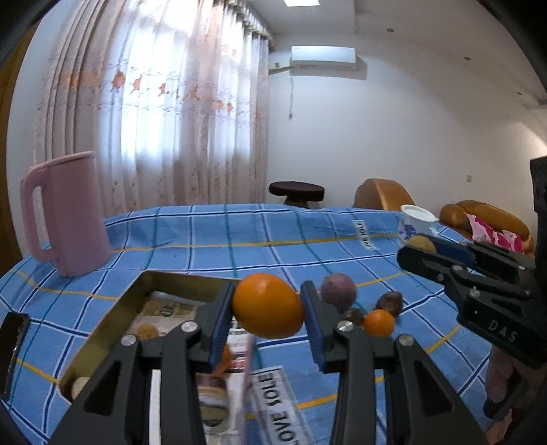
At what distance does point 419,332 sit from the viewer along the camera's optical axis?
19.8cm

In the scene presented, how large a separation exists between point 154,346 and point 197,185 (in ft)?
4.780

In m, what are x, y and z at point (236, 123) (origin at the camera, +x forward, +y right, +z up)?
(1.849, -0.310, 1.091)

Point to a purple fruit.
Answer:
[338, 291]

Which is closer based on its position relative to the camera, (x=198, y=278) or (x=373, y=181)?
(x=198, y=278)

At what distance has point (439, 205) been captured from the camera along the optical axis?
81.01 inches

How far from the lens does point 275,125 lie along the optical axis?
240.4 cm

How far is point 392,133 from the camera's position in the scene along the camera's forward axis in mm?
1995

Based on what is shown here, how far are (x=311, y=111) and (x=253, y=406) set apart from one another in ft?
8.923

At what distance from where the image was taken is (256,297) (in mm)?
98

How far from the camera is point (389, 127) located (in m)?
1.983

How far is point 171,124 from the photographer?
1112mm

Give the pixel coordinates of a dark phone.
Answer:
[12, 342]

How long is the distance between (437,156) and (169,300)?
302.0 cm

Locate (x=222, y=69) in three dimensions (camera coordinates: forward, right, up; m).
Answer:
(1.342, -0.387, 1.403)

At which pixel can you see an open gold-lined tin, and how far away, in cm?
(137, 291), 21.5 cm

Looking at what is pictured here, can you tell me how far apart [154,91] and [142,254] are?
111.3 centimetres

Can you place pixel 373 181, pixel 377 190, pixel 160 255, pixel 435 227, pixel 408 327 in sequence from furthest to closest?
pixel 373 181
pixel 377 190
pixel 435 227
pixel 160 255
pixel 408 327

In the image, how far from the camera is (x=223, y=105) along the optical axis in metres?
1.532

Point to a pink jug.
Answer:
(65, 216)
